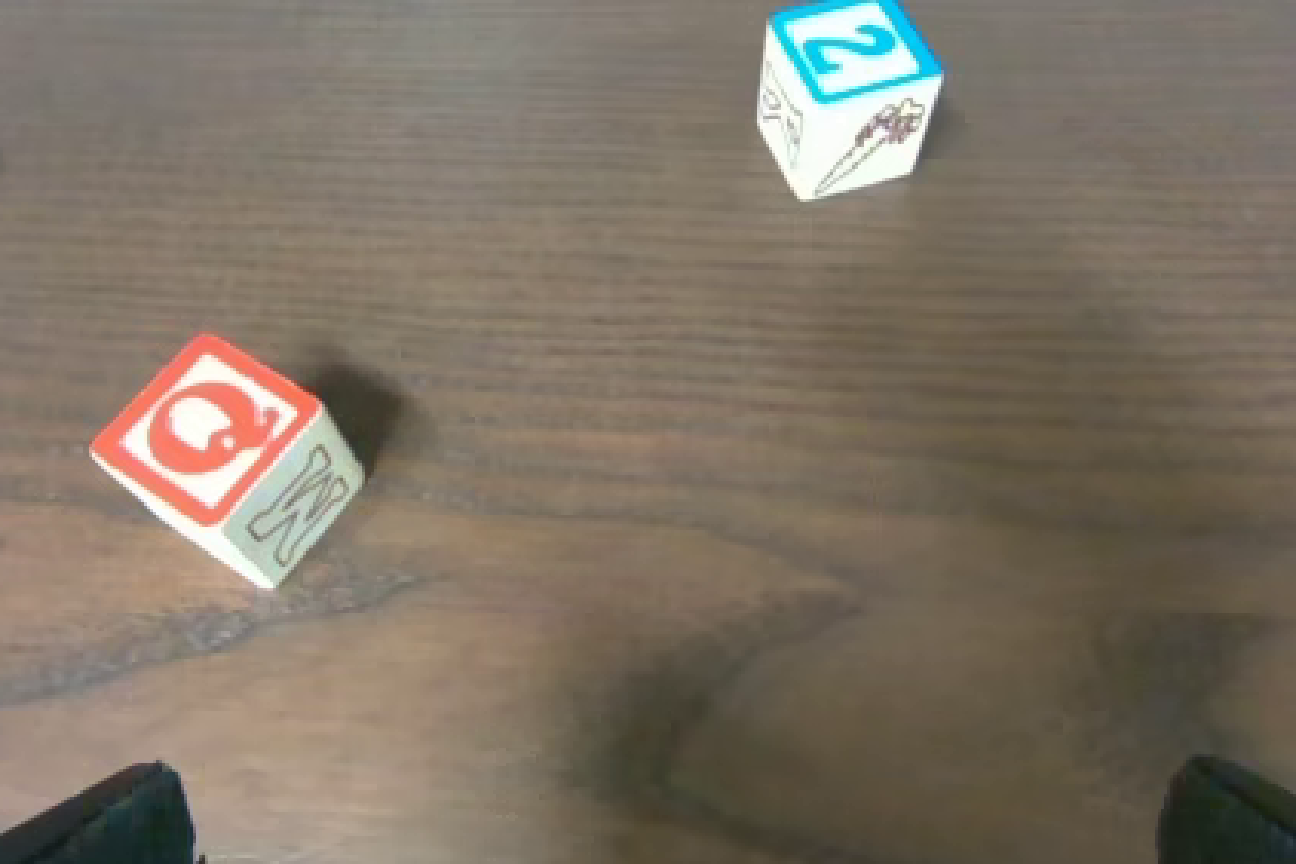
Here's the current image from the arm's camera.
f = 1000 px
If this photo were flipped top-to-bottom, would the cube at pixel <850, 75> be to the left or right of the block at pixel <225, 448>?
Right

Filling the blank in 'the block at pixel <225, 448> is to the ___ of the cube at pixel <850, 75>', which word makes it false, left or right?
Right

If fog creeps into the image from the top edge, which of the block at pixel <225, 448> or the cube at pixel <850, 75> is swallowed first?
The cube

